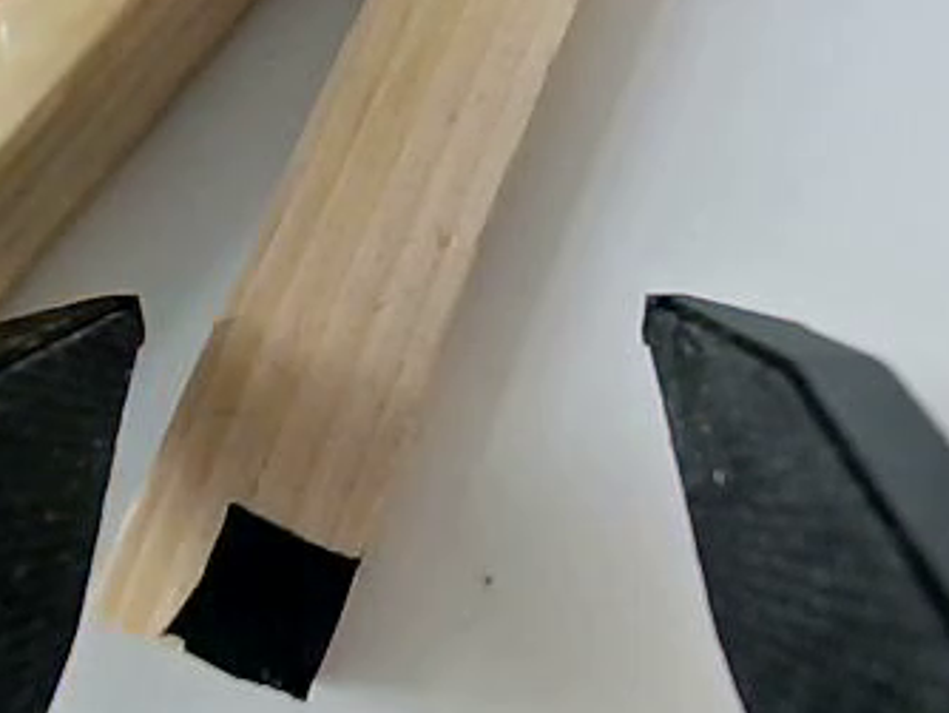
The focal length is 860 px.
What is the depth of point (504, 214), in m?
0.11
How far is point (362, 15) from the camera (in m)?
0.11
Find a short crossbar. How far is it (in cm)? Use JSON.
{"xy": [410, 83], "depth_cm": 10.8}
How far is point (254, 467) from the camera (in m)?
0.10
